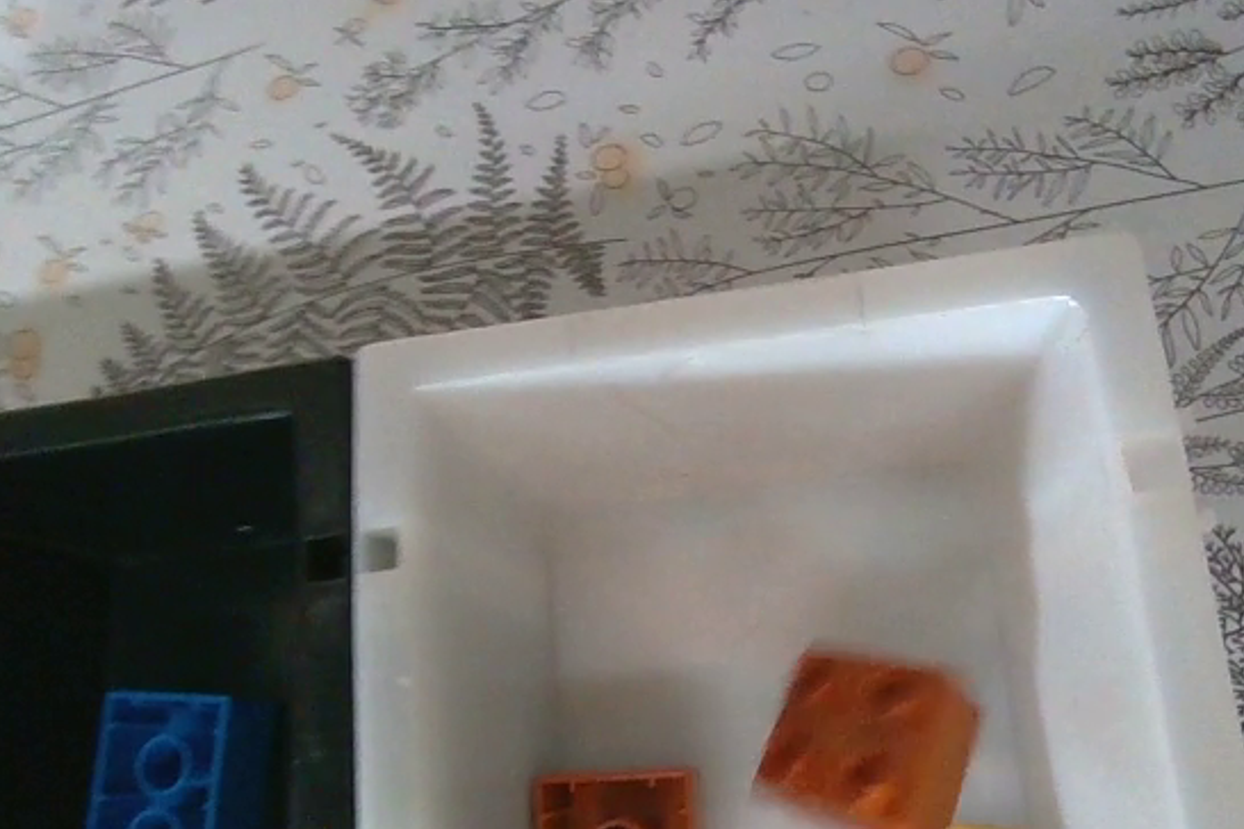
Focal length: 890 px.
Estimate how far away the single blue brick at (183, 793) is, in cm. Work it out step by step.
Actual span ≈ 3.8 cm
Opposite edges: (93, 788), (270, 799)
Span in the image = √((270 - 93)² + (799 - 788)²) = 177 px
Depth = focal length × actual span / span in the image = 890 × 3.8 / 177 = 19.1 cm
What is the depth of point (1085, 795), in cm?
14.2
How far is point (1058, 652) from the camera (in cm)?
15.0
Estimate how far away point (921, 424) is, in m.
0.17
